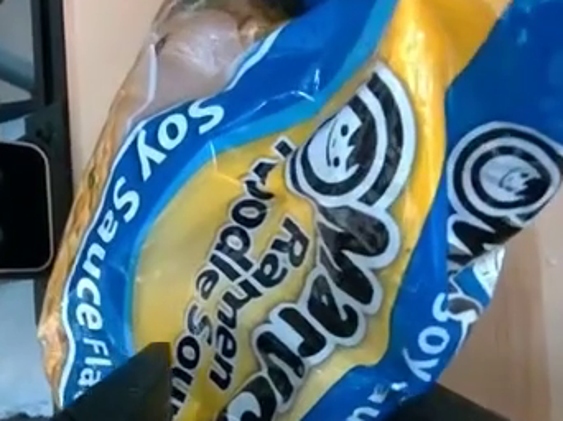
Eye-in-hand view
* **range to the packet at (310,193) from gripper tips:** 4.7cm
